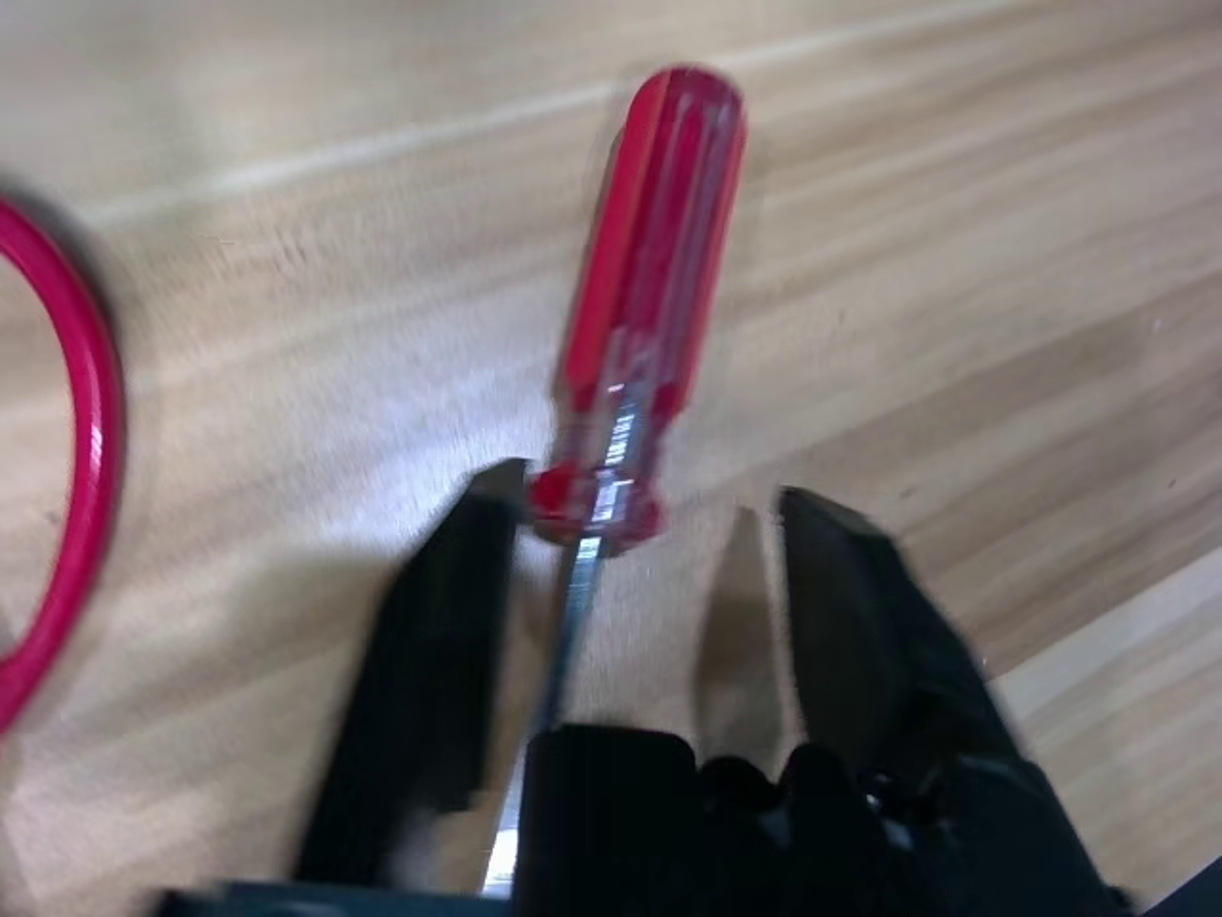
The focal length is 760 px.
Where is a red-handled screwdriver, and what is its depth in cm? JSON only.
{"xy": [659, 234], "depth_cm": 12.4}
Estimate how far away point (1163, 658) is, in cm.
14.2
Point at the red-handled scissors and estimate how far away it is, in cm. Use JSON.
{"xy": [83, 333], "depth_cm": 11.6}
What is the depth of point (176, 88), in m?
0.135
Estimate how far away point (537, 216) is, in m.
0.140
